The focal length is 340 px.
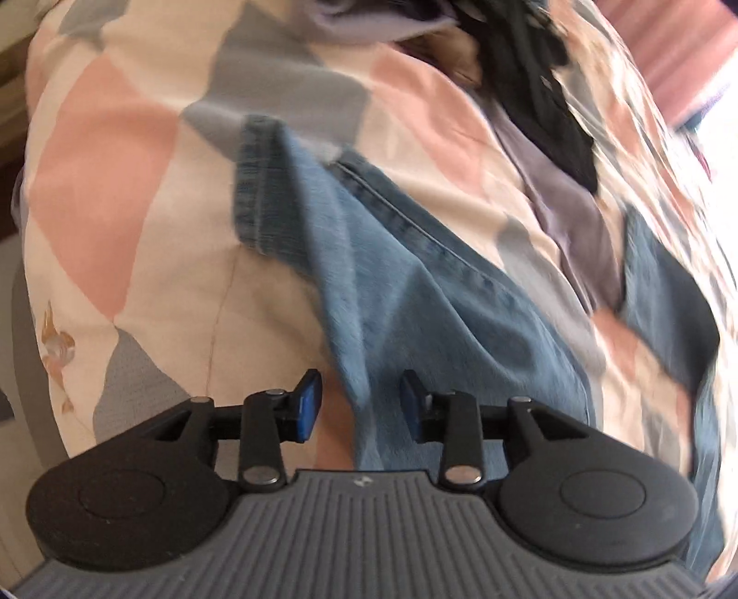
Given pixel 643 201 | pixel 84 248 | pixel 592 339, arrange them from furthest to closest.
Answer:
pixel 643 201 → pixel 592 339 → pixel 84 248

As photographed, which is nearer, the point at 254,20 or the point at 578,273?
the point at 254,20

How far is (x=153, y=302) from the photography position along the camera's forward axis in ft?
0.547

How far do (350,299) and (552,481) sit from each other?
0.372 feet

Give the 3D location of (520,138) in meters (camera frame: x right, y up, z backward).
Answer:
(0.183, 0.182, -0.333)

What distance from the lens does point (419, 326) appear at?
6.49 inches

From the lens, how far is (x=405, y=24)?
21.2cm

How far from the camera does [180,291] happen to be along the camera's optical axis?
0.568 feet

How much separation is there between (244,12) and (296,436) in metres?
0.295

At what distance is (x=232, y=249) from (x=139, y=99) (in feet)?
0.458

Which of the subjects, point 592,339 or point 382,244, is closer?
point 382,244

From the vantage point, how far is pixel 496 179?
284mm

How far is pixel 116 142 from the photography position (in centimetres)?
16.9

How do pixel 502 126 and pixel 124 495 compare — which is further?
pixel 502 126

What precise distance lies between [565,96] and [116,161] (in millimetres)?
607

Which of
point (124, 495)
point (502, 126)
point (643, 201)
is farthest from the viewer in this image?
point (643, 201)

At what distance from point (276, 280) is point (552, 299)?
0.693ft

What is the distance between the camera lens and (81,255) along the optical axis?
155 mm

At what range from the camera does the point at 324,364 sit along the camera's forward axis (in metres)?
0.183

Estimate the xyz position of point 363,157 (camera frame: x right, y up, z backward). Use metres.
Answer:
(0.002, 0.090, -0.208)

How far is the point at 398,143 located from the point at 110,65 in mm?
239

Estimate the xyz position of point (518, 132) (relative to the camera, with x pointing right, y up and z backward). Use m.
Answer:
(0.181, 0.191, -0.335)

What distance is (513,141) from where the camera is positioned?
0.326m
